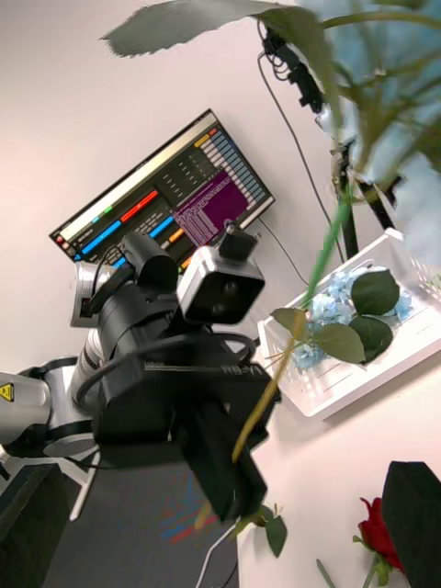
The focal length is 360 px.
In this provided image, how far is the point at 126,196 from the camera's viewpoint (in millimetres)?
2000

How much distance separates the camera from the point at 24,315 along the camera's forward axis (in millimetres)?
2324

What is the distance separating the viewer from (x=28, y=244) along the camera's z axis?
214.2 centimetres

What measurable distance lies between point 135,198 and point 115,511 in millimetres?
1935

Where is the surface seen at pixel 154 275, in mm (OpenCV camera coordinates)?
(-54, -18, 320)

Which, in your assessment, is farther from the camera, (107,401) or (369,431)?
(369,431)

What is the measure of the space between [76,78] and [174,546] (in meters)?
2.43

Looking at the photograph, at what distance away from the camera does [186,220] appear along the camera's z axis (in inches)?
81.25

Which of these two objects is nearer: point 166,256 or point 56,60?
point 166,256

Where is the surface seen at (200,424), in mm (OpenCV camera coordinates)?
(-9, 72, 203)

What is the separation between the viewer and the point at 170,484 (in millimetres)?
2097

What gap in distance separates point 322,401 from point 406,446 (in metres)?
0.18

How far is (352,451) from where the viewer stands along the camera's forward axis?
1.894ft

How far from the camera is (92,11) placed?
182.4cm

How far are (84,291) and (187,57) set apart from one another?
6.709 feet

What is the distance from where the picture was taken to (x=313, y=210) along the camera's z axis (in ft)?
7.29

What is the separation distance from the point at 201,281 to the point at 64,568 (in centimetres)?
273.9

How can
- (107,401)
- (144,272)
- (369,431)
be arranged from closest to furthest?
(107,401), (144,272), (369,431)

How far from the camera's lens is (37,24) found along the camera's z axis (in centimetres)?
182.1

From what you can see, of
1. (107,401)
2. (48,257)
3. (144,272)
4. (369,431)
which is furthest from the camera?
(48,257)

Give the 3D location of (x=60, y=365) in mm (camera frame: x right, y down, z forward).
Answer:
(-232, 104, 535)

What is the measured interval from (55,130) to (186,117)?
720mm

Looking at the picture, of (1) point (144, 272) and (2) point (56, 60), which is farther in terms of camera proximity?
(2) point (56, 60)
